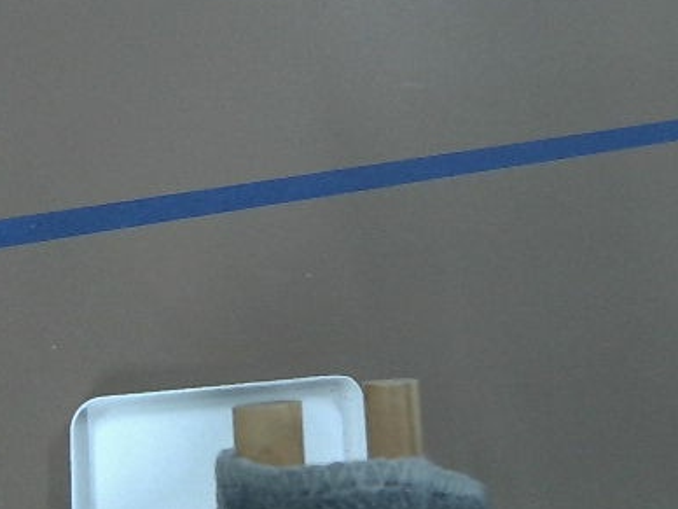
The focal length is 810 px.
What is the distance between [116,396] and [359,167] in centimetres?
13.0

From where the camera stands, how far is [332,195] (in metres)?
0.327

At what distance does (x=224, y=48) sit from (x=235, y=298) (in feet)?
0.326

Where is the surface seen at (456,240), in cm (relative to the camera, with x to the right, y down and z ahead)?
(4.9, -0.6, 34.3)

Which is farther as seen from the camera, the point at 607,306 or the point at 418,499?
the point at 607,306

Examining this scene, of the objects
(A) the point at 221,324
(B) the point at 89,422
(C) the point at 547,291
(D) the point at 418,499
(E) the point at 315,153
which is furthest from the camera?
(C) the point at 547,291

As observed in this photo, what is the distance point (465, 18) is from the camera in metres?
0.358

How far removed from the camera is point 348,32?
338 mm

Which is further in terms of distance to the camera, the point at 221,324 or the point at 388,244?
the point at 388,244

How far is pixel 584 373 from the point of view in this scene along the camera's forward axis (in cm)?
35.5

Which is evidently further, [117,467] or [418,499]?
[117,467]

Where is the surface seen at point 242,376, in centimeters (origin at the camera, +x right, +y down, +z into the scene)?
(-3.6, 4.6, 30.5)

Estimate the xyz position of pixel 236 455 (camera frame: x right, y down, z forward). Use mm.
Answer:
(-22, 42, 173)

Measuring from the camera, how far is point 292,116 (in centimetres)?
32.5

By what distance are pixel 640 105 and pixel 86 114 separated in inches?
9.94

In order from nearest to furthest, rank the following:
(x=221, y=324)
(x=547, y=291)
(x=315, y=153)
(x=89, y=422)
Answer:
1. (x=89, y=422)
2. (x=221, y=324)
3. (x=315, y=153)
4. (x=547, y=291)

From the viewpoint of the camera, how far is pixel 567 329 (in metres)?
0.355

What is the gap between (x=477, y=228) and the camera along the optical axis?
0.347 metres

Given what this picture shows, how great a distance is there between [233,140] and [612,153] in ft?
0.583

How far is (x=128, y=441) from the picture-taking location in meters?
0.286

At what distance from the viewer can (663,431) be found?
14.36 inches

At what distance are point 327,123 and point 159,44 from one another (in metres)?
0.073

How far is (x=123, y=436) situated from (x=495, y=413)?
0.489ft
